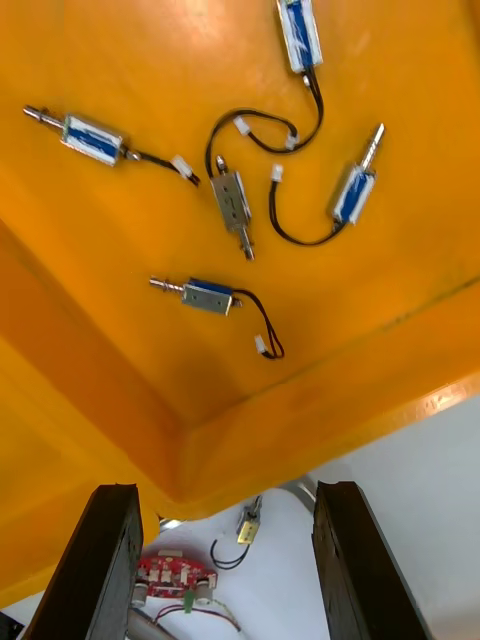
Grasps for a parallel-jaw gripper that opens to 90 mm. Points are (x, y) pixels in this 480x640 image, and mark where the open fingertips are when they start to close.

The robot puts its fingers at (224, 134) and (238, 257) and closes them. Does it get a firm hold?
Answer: No

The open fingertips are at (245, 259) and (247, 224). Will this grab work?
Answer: No

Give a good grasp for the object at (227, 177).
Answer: [[206, 226], [268, 206]]

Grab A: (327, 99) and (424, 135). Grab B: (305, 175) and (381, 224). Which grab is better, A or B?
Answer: B

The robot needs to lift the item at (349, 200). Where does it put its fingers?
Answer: [[321, 175], [380, 199]]

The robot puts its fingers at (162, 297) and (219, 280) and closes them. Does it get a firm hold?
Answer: No

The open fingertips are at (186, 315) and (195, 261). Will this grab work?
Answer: Yes

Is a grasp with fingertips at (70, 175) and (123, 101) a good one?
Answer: Yes

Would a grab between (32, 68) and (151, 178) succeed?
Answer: Yes

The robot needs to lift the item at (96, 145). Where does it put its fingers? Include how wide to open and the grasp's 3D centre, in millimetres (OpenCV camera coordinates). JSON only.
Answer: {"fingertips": [[74, 169], [91, 98]], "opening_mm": 38, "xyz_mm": [-78, -93, 207]}

